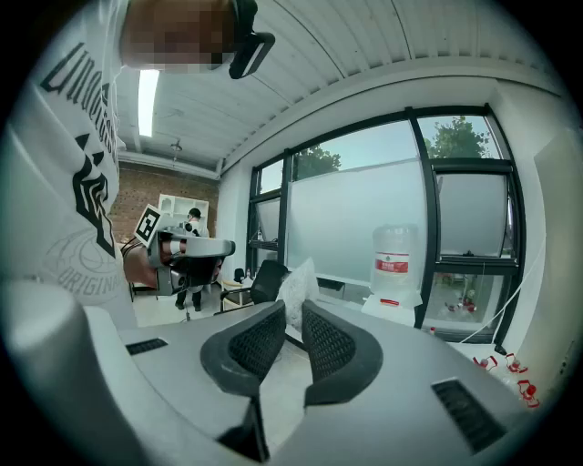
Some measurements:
Prompt: I need to know: is the white bag near (296, 289) over 0.23 meters from the camera?
Response: no

Prompt: Which is the more faraway one, the point at (306, 238) or the point at (352, 180)?
Response: the point at (306, 238)

Prompt: depth from camera for the point at (291, 188)
Response: 2.02 meters

Prompt: What depth does the camera see the point at (342, 233) at?
Response: 1.46 meters

Prompt: How far away from the viewer does the point at (407, 163) sit?
Response: 1.00 meters

Prompt: Is the point at (384, 162) further away from the camera than the point at (286, 255)?
Response: no

